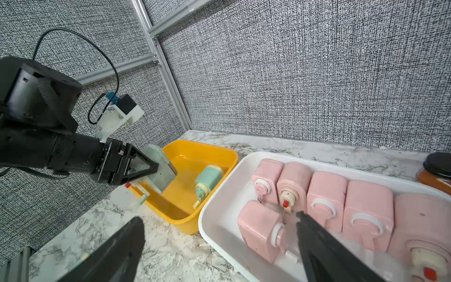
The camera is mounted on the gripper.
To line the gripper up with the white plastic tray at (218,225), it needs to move 0.2 inches left.
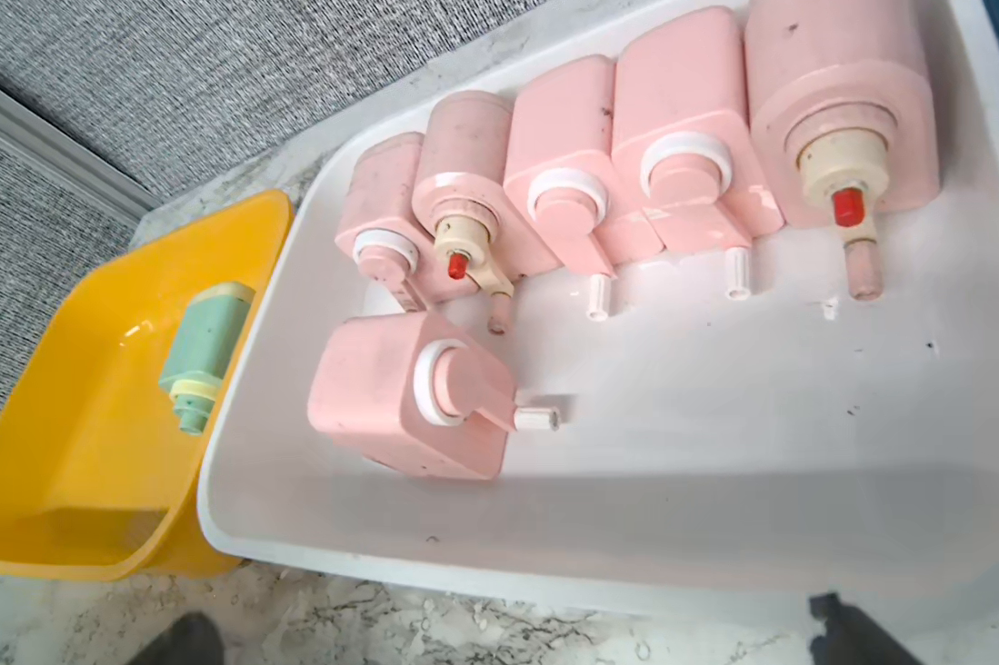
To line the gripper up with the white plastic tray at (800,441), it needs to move 4.2 inches right.
